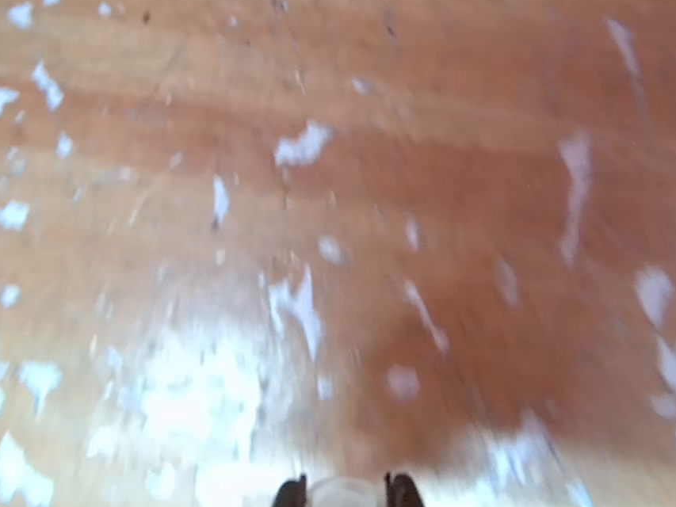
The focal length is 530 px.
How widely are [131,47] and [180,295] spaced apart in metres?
0.05

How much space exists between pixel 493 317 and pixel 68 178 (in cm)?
9.2

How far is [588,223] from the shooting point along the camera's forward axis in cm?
10.1

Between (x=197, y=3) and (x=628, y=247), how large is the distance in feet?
0.31

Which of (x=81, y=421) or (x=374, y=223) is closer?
(x=374, y=223)

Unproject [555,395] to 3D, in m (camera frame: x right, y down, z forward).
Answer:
(0.044, 0.026, 0.110)

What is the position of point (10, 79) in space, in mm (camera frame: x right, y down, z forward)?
(-68, -34, 109)

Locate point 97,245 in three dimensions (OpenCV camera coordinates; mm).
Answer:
(-51, -2, 115)

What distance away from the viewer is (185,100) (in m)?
0.10

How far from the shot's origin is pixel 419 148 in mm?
102

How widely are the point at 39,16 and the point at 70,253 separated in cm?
4.6

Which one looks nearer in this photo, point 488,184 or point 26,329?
point 488,184

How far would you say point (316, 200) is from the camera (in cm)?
10.7

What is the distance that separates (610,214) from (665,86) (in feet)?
0.08

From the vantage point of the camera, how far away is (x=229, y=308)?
4.52 inches

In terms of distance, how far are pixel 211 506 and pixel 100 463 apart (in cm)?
2.7

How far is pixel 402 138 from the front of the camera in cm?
10.1

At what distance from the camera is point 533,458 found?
4.49 inches

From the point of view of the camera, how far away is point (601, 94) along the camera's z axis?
95 mm

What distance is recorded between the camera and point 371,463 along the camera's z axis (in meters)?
0.12

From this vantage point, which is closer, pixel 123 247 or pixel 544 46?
pixel 544 46
